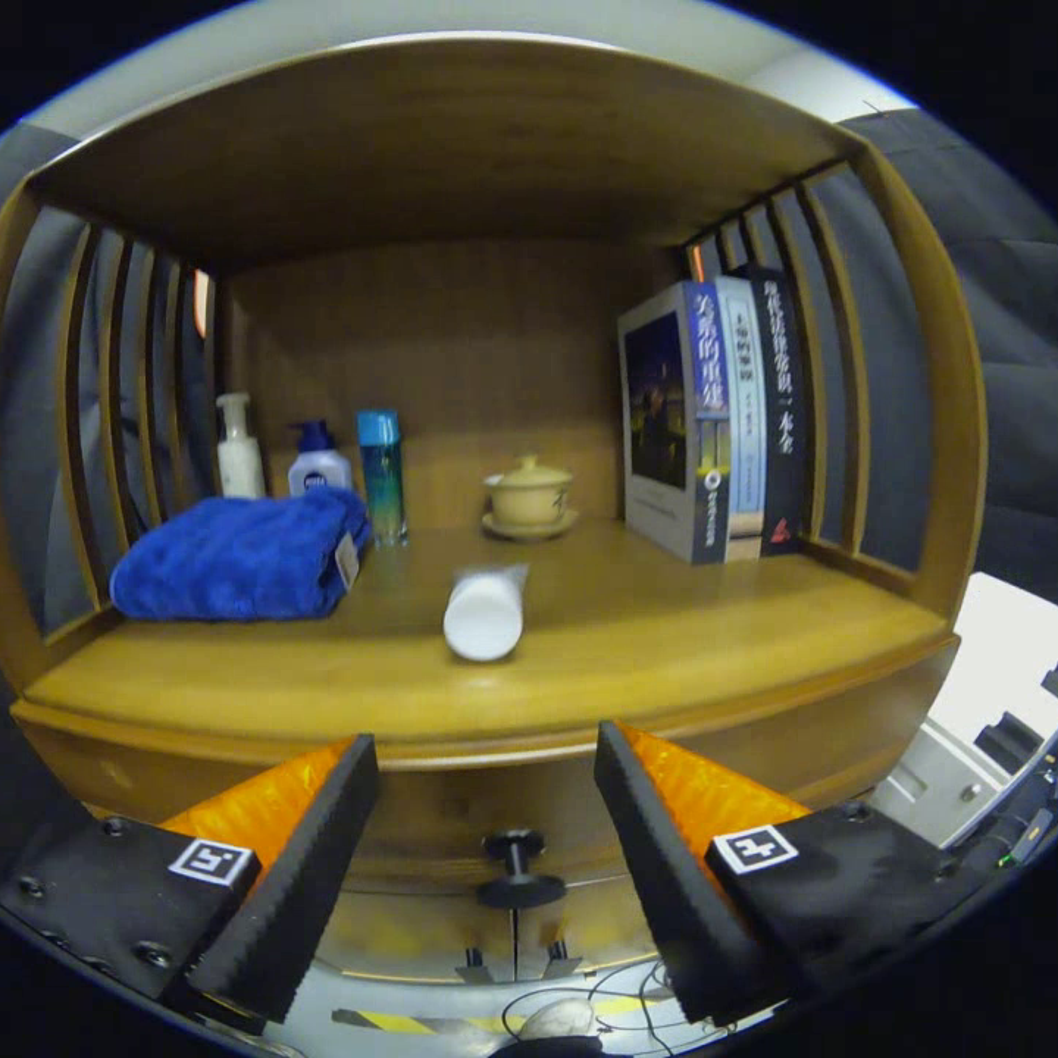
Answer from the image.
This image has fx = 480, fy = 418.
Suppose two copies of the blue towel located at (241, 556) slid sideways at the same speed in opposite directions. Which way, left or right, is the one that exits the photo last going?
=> Right.
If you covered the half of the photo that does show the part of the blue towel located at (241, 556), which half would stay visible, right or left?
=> Right.
